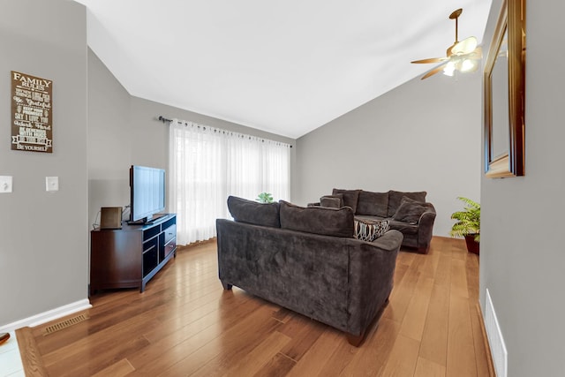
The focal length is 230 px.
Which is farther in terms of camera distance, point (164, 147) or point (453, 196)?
point (453, 196)

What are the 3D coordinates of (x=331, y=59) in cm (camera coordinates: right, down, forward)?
(72, -190, 344)

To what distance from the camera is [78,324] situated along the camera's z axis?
187 centimetres

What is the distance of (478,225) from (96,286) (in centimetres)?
508

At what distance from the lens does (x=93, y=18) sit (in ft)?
7.04

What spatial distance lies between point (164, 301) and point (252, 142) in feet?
12.0

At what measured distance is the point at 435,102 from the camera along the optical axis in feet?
15.5

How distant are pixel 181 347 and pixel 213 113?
3705 mm

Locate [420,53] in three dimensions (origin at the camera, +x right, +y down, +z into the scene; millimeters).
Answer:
(2405, -2351, 4047)

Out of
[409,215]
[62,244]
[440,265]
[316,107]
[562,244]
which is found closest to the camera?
[562,244]

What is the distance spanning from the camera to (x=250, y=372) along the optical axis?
1.41m

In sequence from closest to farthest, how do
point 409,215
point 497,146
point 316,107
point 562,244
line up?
point 562,244 < point 497,146 < point 409,215 < point 316,107

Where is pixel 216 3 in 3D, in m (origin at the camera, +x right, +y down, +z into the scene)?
(-0.61, -1.71, 2.16)

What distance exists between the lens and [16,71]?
5.72ft

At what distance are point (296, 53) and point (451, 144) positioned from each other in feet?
11.8

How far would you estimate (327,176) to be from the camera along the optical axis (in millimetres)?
6203

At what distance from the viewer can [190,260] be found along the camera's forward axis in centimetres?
337

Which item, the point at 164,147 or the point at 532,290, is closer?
the point at 532,290

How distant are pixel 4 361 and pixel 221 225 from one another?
5.39ft

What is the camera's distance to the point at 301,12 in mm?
2477

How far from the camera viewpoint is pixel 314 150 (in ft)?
21.0

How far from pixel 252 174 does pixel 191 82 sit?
2331 mm

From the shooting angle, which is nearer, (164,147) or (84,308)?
(84,308)
